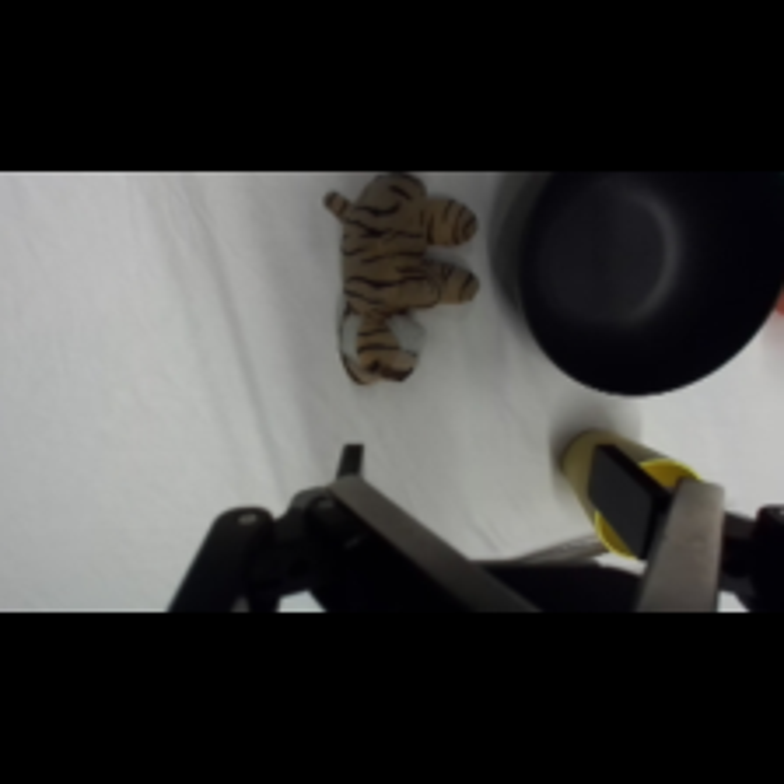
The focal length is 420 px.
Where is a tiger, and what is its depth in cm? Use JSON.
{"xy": [400, 271], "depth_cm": 26.0}
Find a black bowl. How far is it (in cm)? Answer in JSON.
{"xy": [638, 281], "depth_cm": 32.7}
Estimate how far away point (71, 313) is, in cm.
31.9
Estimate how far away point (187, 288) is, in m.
0.32
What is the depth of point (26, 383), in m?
0.33
